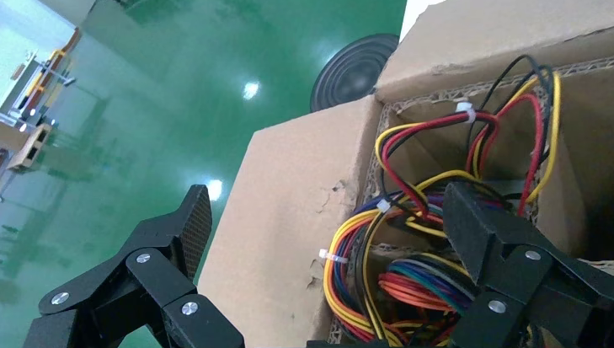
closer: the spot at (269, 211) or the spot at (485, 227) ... spot at (485, 227)
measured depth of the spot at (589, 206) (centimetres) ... 26.8
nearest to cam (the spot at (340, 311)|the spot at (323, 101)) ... spot at (340, 311)
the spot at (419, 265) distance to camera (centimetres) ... 16.6
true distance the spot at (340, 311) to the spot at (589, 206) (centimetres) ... 21.5
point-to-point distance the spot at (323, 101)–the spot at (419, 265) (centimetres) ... 87.7
